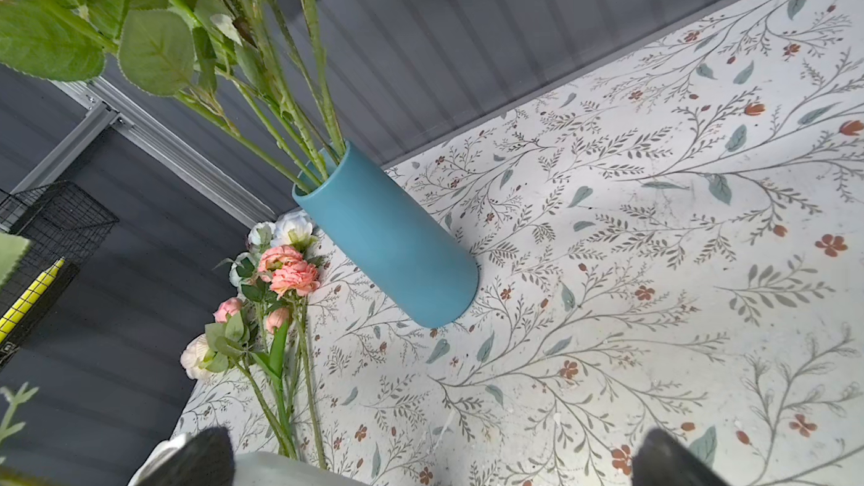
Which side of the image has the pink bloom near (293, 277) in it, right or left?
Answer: left
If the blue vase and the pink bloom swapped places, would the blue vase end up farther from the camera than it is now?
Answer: yes
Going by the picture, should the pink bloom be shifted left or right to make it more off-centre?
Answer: left
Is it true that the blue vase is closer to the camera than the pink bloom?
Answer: yes
